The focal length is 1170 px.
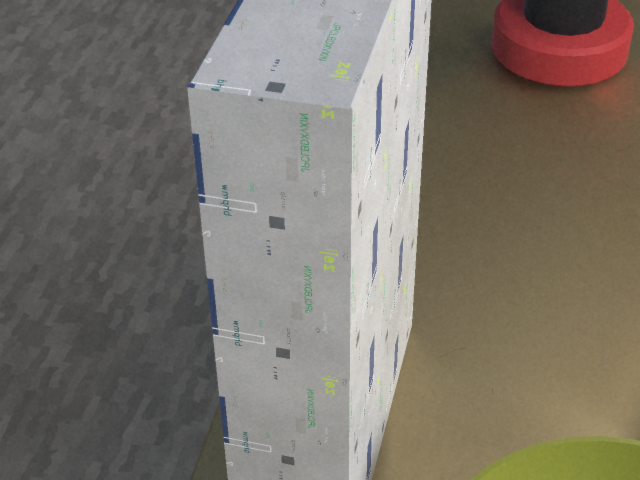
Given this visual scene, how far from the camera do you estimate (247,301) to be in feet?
1.580

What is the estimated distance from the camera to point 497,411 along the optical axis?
67.5 centimetres

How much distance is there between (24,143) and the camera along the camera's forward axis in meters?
2.425

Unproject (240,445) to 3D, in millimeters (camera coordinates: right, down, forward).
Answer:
(-37, 97, 548)

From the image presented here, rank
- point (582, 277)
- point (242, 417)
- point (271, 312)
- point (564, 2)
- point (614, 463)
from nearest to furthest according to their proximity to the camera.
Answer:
point (271, 312), point (242, 417), point (614, 463), point (582, 277), point (564, 2)

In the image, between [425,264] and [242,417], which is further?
[425,264]

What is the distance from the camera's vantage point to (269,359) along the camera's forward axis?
0.502 metres

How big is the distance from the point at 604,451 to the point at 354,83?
0.867ft

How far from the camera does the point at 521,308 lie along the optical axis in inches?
29.05

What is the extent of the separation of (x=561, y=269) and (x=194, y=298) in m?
1.369

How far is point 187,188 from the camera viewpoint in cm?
230.9

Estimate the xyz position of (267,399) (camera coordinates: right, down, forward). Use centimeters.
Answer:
(-2.3, 7.1, 52.1)

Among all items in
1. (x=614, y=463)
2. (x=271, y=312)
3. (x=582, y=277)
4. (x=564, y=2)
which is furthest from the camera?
(x=564, y=2)

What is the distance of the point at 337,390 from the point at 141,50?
89.70 inches

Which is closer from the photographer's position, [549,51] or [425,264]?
[425,264]

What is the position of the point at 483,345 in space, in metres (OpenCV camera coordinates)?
(0.100, 0.065, 0.714)

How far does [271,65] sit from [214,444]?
0.980ft

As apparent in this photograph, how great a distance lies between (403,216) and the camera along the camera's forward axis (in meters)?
0.597

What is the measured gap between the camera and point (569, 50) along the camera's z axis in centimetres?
89.8

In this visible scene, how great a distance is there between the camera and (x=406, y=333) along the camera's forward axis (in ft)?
2.303

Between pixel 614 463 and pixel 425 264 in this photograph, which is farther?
pixel 425 264

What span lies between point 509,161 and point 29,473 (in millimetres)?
1186

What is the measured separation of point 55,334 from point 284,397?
5.131 ft
